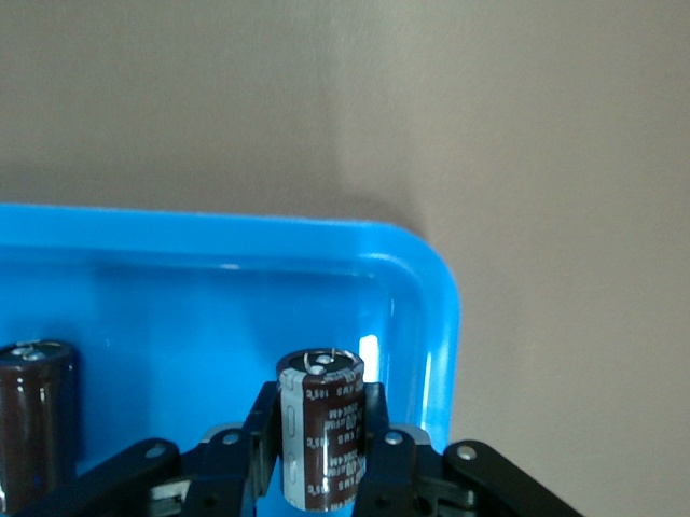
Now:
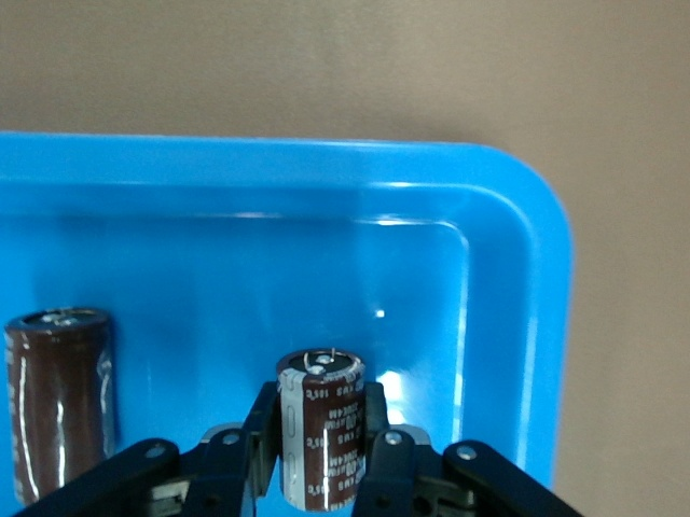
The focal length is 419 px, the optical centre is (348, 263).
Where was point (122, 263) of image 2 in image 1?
[88, 302]
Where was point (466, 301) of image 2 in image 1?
[392, 341]
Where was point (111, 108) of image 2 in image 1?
[81, 167]
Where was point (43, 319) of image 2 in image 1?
[13, 353]
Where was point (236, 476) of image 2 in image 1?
on the gripper
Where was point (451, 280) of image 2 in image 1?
[378, 323]
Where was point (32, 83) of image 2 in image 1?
[11, 144]
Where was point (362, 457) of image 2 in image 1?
moved
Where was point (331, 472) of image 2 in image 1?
moved
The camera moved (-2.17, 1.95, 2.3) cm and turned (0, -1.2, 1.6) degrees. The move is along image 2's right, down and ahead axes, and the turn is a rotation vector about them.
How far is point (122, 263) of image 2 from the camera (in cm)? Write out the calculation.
Match in image 1: (88, 302)
Lens distortion: small
Corrected for the turn = (88, 302) rotated by (0, 1.2, -1.6) degrees = (101, 309)
Disparity in y = 309 − 263 = 46 px
Pixels from centre = 309 − 263 = 46 px
Depth = (focal length × move down − pixels from centre × move ahead) / disparity = (419 × 1.95 − 46 × 2.3) / 46 = (817.05 − 105.8) / 46 = 711.25 / 46 = 15.5 cm
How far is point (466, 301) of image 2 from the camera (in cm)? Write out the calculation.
Match in image 1: (392, 341)
Lens distortion: small
Corrected for the turn = (392, 341) rotated by (0, 1.2, -1.6) degrees = (403, 340)
Disparity in x = 403 − 466 = -63 px
Pixels from centre = 403 − 348 = 55 px
Depth = (focal length × move right − pixels from centre × move ahead) / disparity = (419 × (-2.17) − 55 × 2.3) / (-63) = (-909.23 − 126.5) / (-63) = -1035.73 / (-63) = 16.4 cm
